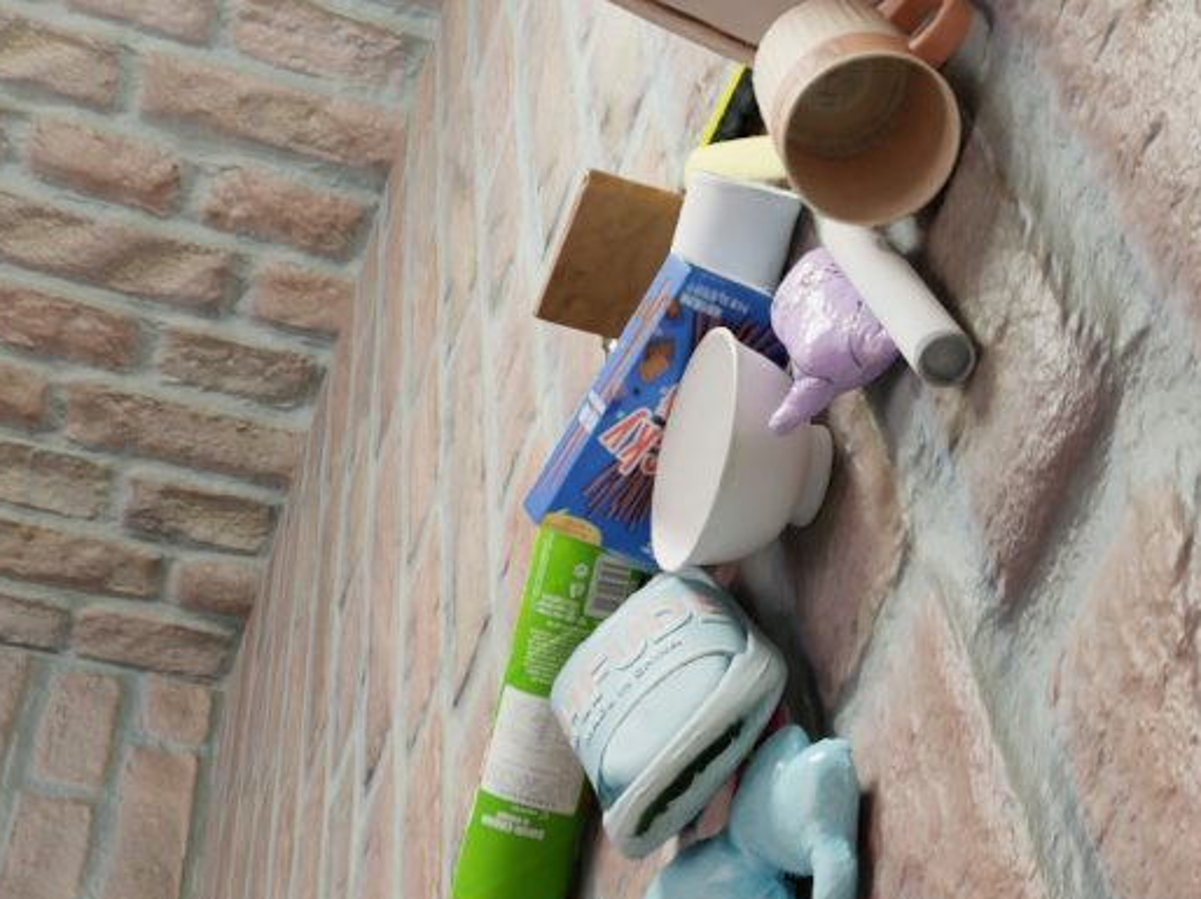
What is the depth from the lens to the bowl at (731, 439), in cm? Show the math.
Edge pixels: (720, 328), (720, 565)
Actual size across the view ≈ 11.5 cm
Size in pixels = 565 − 328 = 237 px
Focal length ≈ 2140 px
Depth = focal length × actual size ÷ size in pixels = 2140 × 11.5 ÷ 237 = 103.8 cm
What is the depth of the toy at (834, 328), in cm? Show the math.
Edge pixels: (769, 429), (894, 343)
Actual size across the view ≈ 7.1 cm
Size in pixels = √((894 − 769)² + (429 − 343)²) = 152 px
Depth = focal length × actual size ÷ size in pixels = 2140 × 7.1 ÷ 152 = 100.0 cm
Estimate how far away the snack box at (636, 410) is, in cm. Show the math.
Edge pixels: (740, 283), (586, 540)
Actual size across the view ≈ 15.5 cm
Size in pixels = √((740 − 586)² + (540 − 283)²) = 300 px
Depth = focal length × actual size ÷ size in pixels = 2140 × 15.5 ÷ 300 = 110.6 cm
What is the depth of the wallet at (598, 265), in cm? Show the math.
Edge pixels: (637, 181), (584, 332)
Actual size across the view ≈ 9.7 cm
Size in pixels = √((637 − 584)² + (332 − 181)²) = 160 px
Depth = focal length × actual size ÷ size in pixels = 2140 × 9.7 ÷ 160 = 129.7 cm
